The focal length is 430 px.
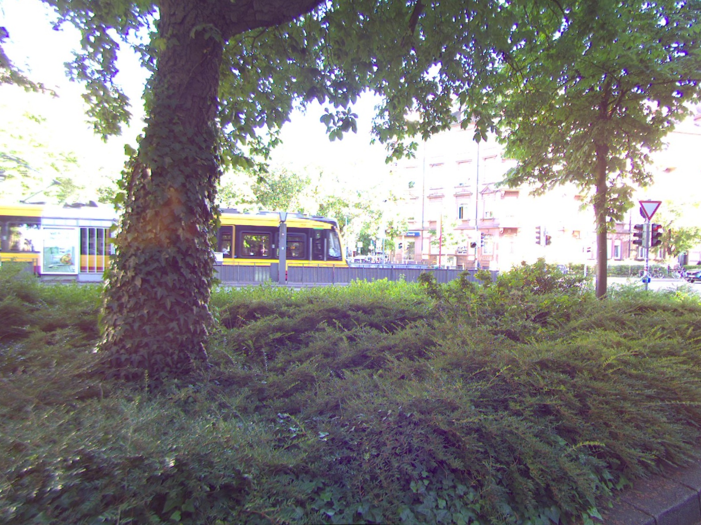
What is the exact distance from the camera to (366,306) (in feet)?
18.8

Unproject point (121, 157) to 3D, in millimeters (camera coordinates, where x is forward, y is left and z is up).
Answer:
(3603, 1903, 834)

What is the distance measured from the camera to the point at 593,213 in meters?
9.62

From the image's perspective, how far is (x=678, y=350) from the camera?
13.3 ft

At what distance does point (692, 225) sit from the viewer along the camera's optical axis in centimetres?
4158

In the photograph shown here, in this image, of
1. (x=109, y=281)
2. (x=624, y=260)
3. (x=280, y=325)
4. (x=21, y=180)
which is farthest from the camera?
(x=624, y=260)

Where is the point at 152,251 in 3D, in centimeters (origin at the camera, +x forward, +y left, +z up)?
(327, 149, 8)

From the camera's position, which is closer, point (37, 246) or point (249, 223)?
point (37, 246)

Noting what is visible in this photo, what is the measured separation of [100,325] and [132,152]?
52.0 inches

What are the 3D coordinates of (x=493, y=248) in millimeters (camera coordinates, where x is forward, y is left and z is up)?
(41850, -13858, 1331)

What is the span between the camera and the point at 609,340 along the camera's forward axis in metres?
4.03

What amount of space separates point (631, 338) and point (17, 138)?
40931mm

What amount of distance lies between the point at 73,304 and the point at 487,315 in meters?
4.90

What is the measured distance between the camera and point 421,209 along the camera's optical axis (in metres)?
51.1

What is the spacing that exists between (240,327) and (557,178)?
6.91 m

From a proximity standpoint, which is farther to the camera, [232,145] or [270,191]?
[270,191]

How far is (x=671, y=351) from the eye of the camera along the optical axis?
412cm

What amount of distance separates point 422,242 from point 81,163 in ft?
113

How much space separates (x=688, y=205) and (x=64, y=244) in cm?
5182

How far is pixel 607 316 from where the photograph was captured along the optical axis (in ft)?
18.9

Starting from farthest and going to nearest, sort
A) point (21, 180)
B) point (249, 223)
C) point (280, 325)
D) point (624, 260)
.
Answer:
point (624, 260)
point (21, 180)
point (249, 223)
point (280, 325)

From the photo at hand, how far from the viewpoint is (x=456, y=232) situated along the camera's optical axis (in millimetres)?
44583

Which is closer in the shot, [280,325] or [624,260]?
[280,325]
